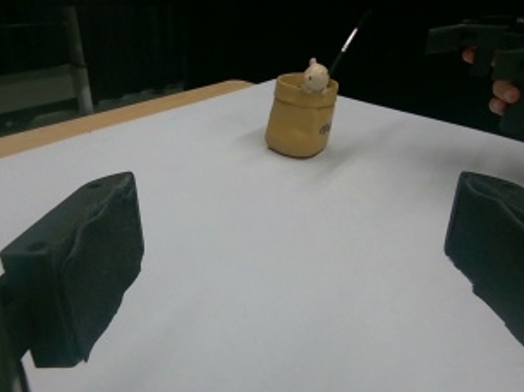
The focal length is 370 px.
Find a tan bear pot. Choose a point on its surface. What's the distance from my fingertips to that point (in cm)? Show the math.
Where the fingertips would meet: pixel (301, 213), depth ≈ 11.2 cm
Tan bear pot: pixel (301, 110), depth ≈ 40.7 cm
Forward = object depth − fingertip depth = 40.7 − 11.2 = 29.5 cm
Right of the fingertips ≈ 2.7 cm
Down from the fingertips ≈ -10.6 cm
Total distance = √(forward² + right² + down²) = √(29.5² + 2.7² + (-10.6)²) = 31.5 cm
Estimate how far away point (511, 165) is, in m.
0.474
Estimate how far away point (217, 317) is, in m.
0.231
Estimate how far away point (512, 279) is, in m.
0.078
